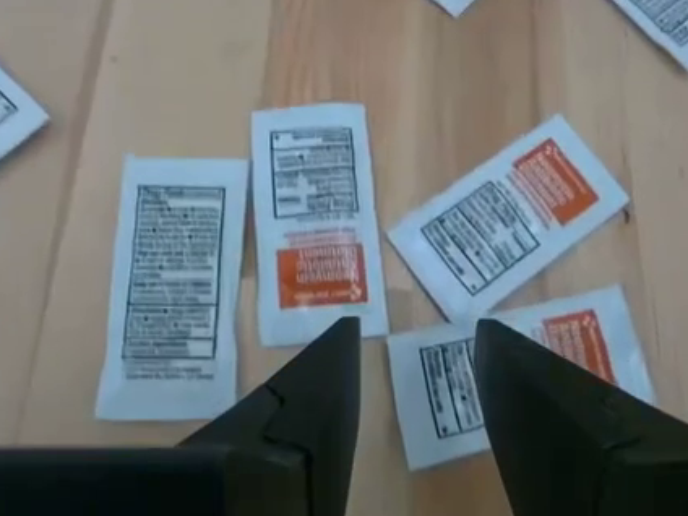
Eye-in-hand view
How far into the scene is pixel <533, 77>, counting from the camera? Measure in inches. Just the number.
5.9
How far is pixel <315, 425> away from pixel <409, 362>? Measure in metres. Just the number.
0.066
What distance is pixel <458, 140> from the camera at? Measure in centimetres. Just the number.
14.3
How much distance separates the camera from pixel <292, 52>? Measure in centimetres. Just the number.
14.7
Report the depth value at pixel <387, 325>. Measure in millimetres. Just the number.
130
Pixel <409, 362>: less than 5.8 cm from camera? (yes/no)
No.
